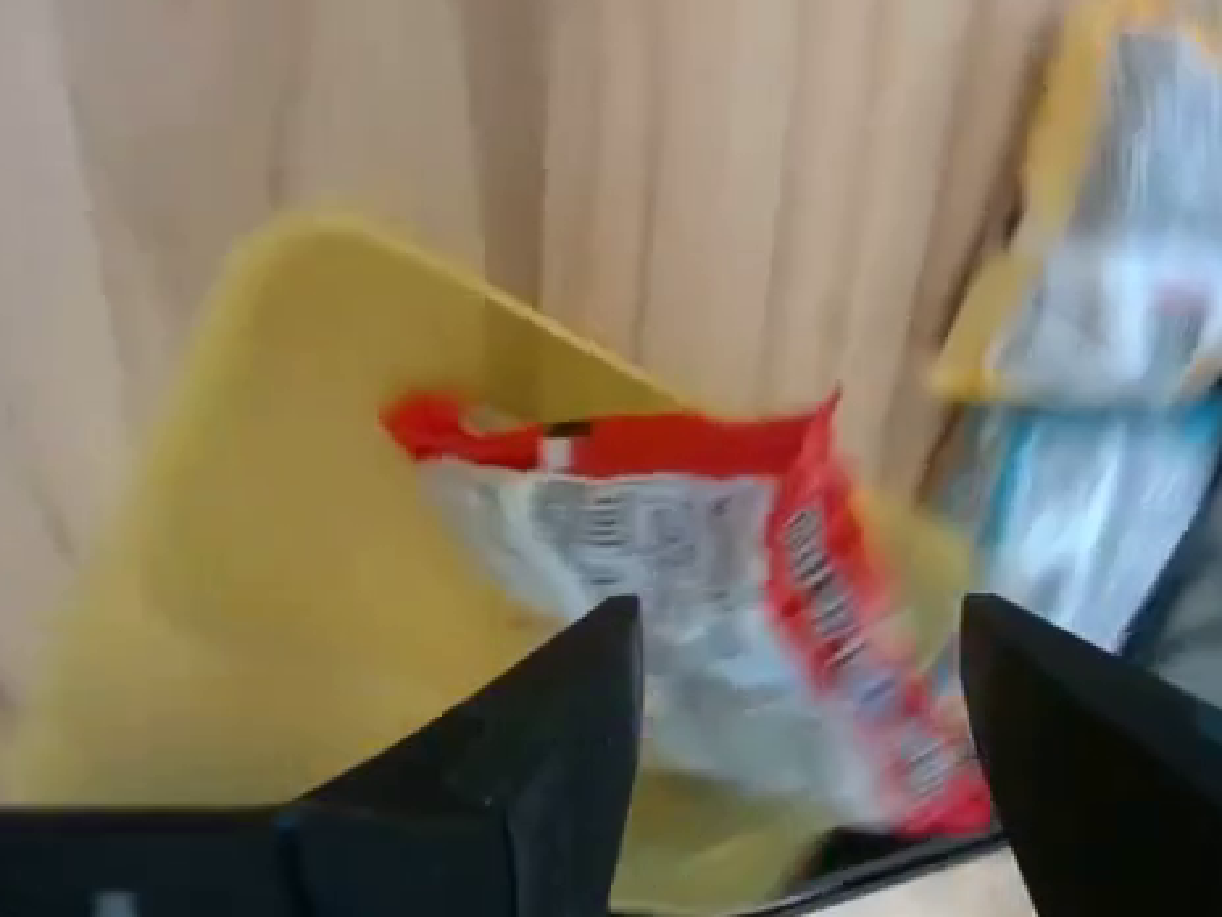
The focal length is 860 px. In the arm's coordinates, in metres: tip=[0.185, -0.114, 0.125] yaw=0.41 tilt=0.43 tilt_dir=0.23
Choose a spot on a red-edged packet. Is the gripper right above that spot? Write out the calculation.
Red-edged packet: pixel (683, 607)
Going straight down, the gripper lands at: (667, 467)
Offset right in the image ≈ 0.002 m
Offset up in the image ≈ -0.028 m
Image right, in the arm's axes = (cos(yaw), sin(yaw)) = (cos(0.41), sin(0.41)) = (0.917, 0.399)
Image up, in the arm's axes = (-sin(yaw), cos(yaw)) = (-0.399, 0.917)
Move = offset right · image right + offset up · image up = 0.002 · (0.917, 0.399) + (-0.028) · (-0.399, 0.917) = (0.013, -0.025) m
New position = tip + move = (0.185, -0.114) + (0.013, -0.025) = (0.198, -0.139) m
Length of the move = √(0.013² + (-0.025)²) = 0.028 m
Lined up (within 0.02 m)? 0.028 ≥ 0.02, so no
